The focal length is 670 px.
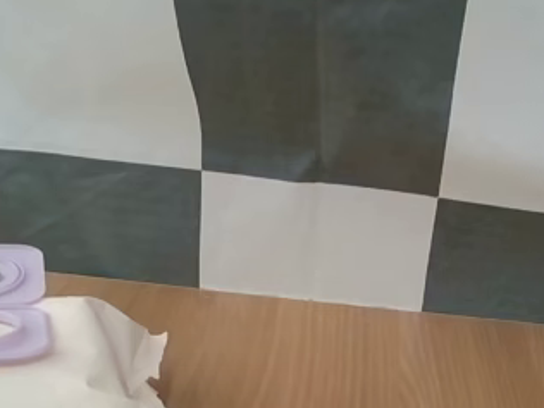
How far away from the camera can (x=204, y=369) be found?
0.383m

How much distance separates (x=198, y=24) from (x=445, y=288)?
0.753ft

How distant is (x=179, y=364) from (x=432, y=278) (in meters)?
0.178

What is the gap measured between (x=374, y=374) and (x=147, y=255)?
18.5 cm

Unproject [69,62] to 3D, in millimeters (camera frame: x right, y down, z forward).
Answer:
(-127, -87, 433)

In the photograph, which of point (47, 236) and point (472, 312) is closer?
point (472, 312)

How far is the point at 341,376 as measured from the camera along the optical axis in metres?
0.381

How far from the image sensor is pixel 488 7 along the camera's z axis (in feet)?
1.148

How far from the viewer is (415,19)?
1.174 feet

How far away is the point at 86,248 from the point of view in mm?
481

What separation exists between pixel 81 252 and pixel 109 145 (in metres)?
0.083

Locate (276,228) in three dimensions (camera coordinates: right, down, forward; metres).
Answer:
(0.003, 0.017, 0.450)

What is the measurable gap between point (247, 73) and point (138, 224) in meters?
0.139

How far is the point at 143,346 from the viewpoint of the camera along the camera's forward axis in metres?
0.315

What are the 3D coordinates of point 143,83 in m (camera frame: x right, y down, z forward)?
(-0.079, -0.073, 0.425)

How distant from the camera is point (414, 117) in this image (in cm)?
38.9

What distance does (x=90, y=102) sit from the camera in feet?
1.465

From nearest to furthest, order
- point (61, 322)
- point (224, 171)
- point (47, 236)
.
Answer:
1. point (61, 322)
2. point (224, 171)
3. point (47, 236)

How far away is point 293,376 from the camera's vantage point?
1.246 feet

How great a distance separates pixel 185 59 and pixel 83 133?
0.100 meters

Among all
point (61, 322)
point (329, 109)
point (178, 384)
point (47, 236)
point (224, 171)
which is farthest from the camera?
point (47, 236)

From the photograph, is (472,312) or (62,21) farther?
(472,312)

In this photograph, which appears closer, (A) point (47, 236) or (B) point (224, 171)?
(B) point (224, 171)
